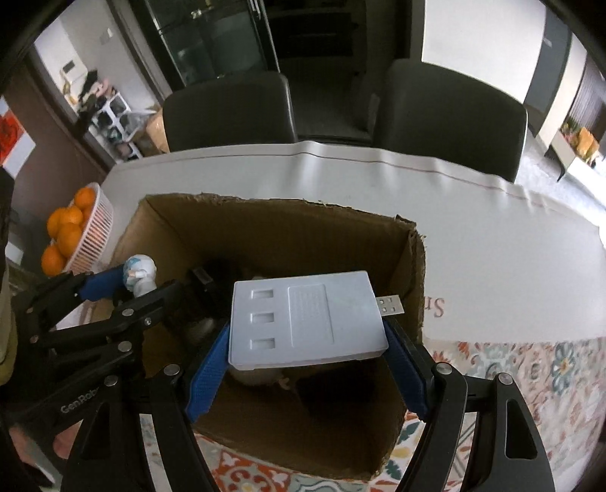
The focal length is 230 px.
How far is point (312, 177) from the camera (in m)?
0.349
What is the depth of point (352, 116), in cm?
134.4
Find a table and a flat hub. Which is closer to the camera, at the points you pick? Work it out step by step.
Table: at (492, 235), depth ≈ 26.9 cm
Flat hub: at (303, 326), depth ≈ 10.7 cm
Depths: 10.7 < 26.9
Answer: flat hub
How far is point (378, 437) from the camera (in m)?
0.101
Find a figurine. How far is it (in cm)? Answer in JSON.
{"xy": [141, 274], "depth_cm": 12.8}
